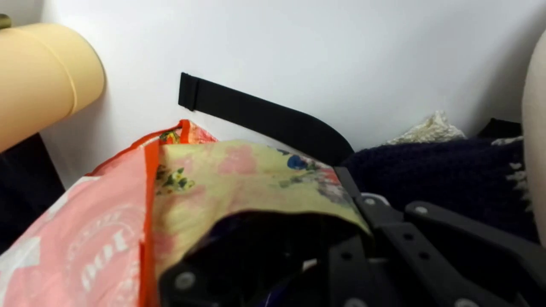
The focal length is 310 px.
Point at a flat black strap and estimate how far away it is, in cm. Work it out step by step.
Pixel: (264, 111)
Edges: (259, 133), (271, 102)
Apparent size = sqrt((271 - 259)^2 + (133 - 102)^2) = 33 px
Real size: about 3.8 cm
Depth = focal length * real size / apparent size = 310 * 3.8 / 33 = 35.7 cm
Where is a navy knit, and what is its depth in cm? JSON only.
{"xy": [410, 178], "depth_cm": 23.3}
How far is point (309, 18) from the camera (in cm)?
27.8
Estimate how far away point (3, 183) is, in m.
0.445
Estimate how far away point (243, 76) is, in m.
0.320
